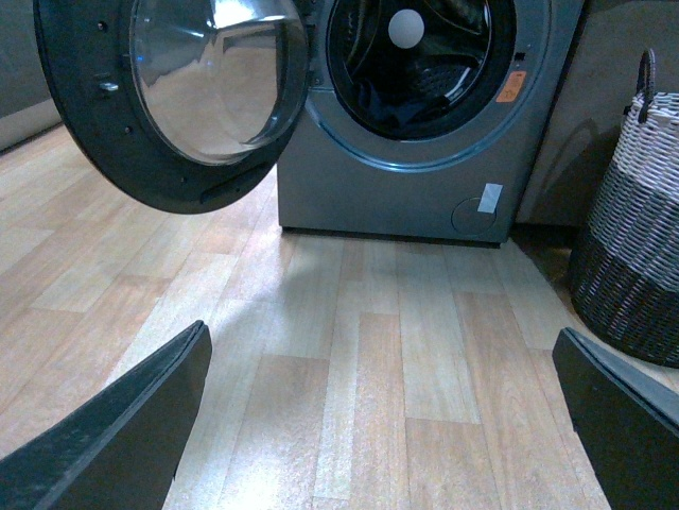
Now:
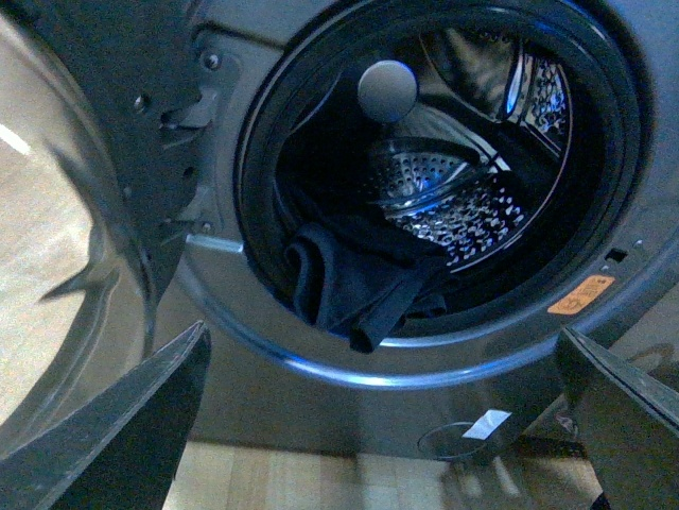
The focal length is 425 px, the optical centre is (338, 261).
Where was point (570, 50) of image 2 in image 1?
out of view
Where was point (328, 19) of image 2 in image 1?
out of view
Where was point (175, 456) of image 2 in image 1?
on the gripper
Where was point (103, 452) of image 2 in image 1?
on the gripper
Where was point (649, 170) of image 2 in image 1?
out of view
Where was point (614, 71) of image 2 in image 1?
out of view
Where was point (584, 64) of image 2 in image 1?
out of view
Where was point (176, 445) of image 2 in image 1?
on the gripper
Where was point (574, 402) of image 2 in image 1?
on the gripper
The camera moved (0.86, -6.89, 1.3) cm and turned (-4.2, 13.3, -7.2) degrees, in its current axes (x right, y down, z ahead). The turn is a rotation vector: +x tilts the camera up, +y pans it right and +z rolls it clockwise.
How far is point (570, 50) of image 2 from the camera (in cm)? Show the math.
In image 1: out of view, so can't triangulate
Depth by eye ≈ 32.4 cm
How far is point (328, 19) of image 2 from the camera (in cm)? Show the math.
In image 1: out of view, so can't triangulate
Depth by eye ≈ 29.3 cm
